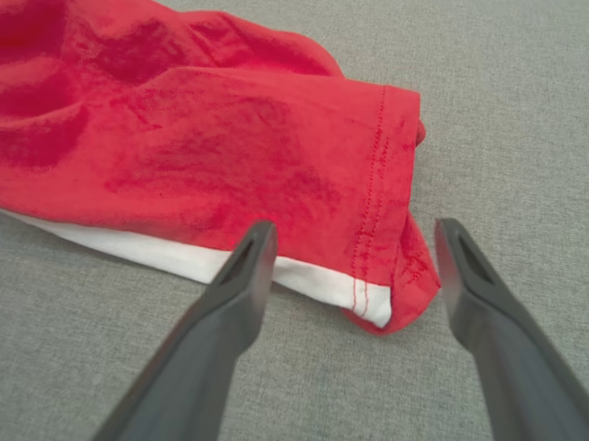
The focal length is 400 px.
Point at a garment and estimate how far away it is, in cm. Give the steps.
Pixel: (106, 120)
Edge pixels: (87, 246), (169, 8)
Span in pixels = sqrt((169 - 87)**2 + (246 - 8)**2) = 252 px
Real span ~ 12.6 cm
Distance from the camera = focal length * real span / span in pixels = 400 * 12.6 / 252 = 20.0 cm
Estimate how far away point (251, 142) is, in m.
0.18
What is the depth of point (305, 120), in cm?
17.4
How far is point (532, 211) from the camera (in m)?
0.21
